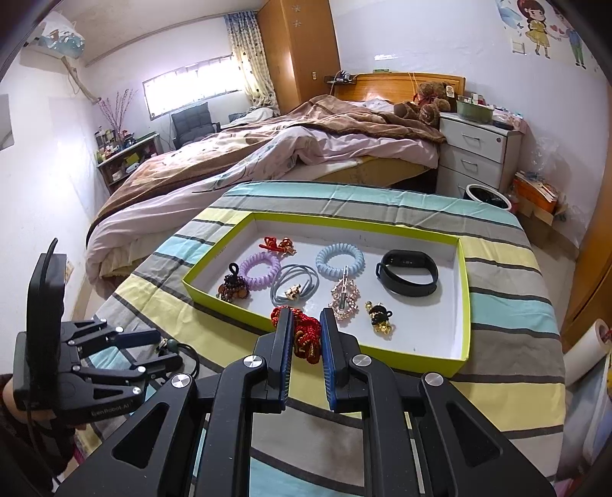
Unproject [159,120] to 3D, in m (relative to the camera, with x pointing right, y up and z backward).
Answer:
(-1.699, 1.602, -2.040)

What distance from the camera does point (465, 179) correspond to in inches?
38.54

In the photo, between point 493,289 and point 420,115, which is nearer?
point 493,289

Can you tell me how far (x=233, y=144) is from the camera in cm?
125.2

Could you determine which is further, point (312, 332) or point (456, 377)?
point (456, 377)

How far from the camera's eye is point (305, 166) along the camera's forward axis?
0.869 metres

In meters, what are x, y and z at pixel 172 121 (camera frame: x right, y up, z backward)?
(-1.496, 1.541, -2.048)

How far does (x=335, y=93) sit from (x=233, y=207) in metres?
2.335

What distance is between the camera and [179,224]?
26.33 inches

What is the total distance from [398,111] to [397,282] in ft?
4.486

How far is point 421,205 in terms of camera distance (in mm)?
340

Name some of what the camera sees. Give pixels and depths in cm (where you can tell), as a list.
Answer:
- red knotted ornament [304, 336]: 11.5 cm
- lime-green tray [420, 365]: 14.5 cm
- paper roll [585, 353]
- bed [267, 153]: 72.9 cm
- black band [409, 273]

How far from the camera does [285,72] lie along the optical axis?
1947 mm

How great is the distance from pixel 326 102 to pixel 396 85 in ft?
2.194

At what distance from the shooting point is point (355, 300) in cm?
22.2

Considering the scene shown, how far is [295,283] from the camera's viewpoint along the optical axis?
251 millimetres

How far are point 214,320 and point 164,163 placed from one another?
1.513 metres

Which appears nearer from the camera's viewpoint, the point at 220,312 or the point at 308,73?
the point at 220,312
